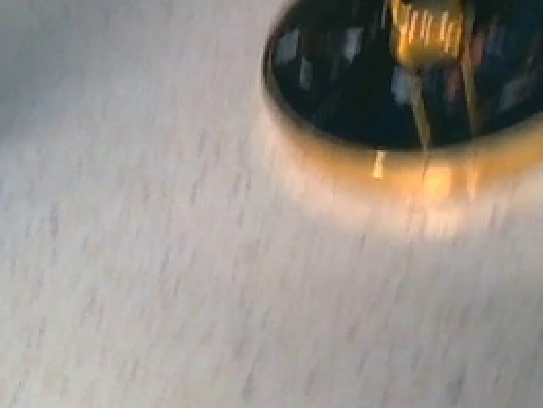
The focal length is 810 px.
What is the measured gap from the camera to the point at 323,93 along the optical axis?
13.74 inches

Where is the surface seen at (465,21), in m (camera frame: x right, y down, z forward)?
(0.083, -0.078, 0.349)

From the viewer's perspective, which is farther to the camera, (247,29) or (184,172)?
(247,29)

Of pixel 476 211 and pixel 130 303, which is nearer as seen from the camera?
pixel 476 211

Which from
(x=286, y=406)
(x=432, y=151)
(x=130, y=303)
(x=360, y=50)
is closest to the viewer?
(x=286, y=406)

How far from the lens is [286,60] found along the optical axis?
1.215 ft

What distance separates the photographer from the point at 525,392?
26.3 cm

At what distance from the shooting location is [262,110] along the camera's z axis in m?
0.384

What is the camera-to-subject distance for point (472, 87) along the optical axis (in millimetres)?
325

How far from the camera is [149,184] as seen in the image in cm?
37.5

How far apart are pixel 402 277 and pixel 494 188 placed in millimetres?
52

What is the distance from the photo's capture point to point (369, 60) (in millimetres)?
353

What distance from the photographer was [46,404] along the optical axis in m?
0.315

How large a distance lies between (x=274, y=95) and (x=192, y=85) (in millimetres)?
68

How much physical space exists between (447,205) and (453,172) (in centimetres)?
1.6

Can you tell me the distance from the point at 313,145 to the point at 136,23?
17.5 centimetres

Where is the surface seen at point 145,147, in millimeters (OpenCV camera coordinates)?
(-62, -27, 392)

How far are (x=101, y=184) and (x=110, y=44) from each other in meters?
0.108

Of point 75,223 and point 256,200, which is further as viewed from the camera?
point 75,223

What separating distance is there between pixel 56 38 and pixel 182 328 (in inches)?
9.18

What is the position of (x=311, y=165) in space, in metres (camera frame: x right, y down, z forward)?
(0.017, -0.016, 0.346)

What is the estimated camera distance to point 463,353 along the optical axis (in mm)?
278

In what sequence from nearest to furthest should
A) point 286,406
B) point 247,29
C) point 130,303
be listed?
point 286,406 → point 130,303 → point 247,29
